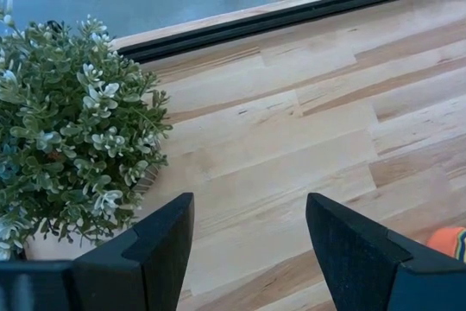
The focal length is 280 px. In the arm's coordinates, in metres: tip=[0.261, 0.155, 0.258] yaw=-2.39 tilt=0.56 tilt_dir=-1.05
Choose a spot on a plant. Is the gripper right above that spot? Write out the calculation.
Plant: pixel (59, 129)
Spot straight below the gripper: (209, 212)
Gap right in the picture ≈ -0.104 m
Gap up in the picture ≈ 0.047 m
Picture right, in the arm's axes = (cos(yaw), sin(yaw)) = (cos(-2.39), sin(-2.39)) = (-0.731, -0.683)
Picture up, in the arm's axes = (-sin(yaw), cos(yaw)) = (0.683, -0.731)
Move = gap right · picture right + gap up · picture up = -0.104 · (-0.731, -0.683) + 0.047 · (0.683, -0.731) = (0.108, 0.037) m
Target = tip + move = (0.261, 0.155) + (0.108, 0.037) = (0.369, 0.192) m
Distance to move = √(0.108² + 0.037²) = 0.114 m
Lined up (within 0.02 m)? 0.114 ≥ 0.02, so no
